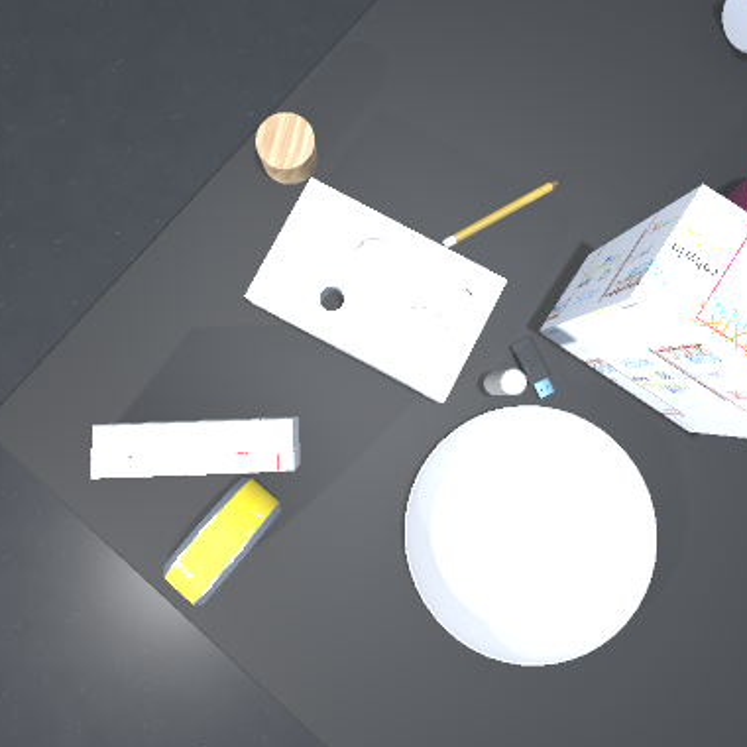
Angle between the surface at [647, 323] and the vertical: 1 deg
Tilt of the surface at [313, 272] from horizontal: 0 deg
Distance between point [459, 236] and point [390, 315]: 89 millimeters
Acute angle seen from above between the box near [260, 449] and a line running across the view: 2 deg
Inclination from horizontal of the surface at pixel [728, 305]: 0 deg
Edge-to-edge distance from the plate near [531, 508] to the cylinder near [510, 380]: 10 millimeters
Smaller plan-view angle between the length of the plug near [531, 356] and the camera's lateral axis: 64 deg
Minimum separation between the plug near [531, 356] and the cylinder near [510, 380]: 13 millimeters
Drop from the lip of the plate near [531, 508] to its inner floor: 11 millimeters
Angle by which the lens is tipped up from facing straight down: 2 deg
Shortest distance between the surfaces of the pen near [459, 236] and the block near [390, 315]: 8 millimeters
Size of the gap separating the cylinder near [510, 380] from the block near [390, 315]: 23 millimeters
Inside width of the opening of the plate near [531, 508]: 182 millimeters
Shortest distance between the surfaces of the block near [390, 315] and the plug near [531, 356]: 28 millimeters
